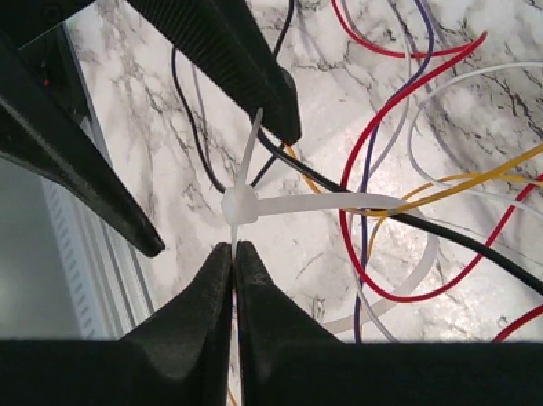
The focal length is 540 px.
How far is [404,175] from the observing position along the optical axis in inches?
9.15

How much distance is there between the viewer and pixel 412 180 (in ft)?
0.75

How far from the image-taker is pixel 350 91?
0.827ft

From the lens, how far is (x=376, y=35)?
0.794 ft

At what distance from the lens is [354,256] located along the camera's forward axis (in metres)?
0.25

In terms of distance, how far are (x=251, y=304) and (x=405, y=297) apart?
0.15 m

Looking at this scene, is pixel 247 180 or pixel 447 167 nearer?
pixel 447 167

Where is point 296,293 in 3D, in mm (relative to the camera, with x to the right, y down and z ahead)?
(13, 46, 276)

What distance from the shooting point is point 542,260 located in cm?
19.3

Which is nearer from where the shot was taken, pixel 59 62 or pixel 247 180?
pixel 247 180

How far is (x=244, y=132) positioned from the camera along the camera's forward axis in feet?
1.00

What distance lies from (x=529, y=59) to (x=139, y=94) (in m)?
0.27

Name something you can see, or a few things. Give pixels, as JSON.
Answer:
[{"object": "white zip tie", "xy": [239, 204]}]

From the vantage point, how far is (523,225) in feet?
0.65

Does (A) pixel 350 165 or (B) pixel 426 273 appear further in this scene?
(A) pixel 350 165

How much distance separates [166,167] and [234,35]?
0.890ft

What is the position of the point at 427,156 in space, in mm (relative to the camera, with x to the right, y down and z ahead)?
(64, -19, 225)
